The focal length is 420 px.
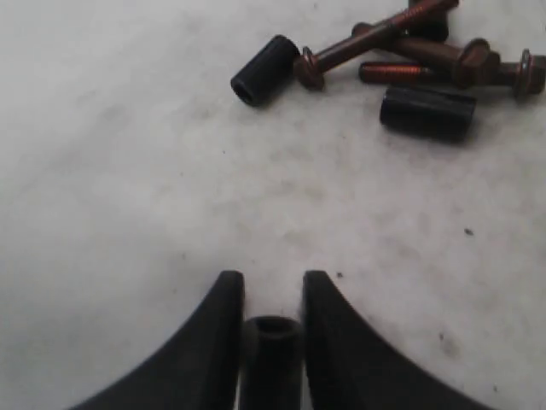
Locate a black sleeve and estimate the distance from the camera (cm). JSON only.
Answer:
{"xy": [271, 346], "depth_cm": 10.3}

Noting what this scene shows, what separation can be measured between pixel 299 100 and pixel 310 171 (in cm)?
4.1

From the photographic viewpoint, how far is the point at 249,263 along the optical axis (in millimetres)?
164

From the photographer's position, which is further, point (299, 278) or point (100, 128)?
point (100, 128)

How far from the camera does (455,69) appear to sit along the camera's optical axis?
163 millimetres

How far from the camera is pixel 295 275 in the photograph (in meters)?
0.158

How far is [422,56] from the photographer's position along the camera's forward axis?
0.180 metres

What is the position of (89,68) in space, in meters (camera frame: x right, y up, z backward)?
(-0.107, 0.069, -0.247)

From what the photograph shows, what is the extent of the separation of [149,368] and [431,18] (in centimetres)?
17.3

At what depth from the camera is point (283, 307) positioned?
0.501ft

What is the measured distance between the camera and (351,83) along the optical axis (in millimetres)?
199

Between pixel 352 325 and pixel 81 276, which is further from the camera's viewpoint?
pixel 81 276

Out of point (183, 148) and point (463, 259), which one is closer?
point (463, 259)

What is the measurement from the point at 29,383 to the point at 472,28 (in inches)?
9.56

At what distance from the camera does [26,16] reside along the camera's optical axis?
0.292 m

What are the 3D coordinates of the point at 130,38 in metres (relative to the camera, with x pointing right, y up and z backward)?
(-0.085, 0.089, -0.254)

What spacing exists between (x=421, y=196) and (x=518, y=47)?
0.088 meters

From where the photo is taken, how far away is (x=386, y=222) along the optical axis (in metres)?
0.160
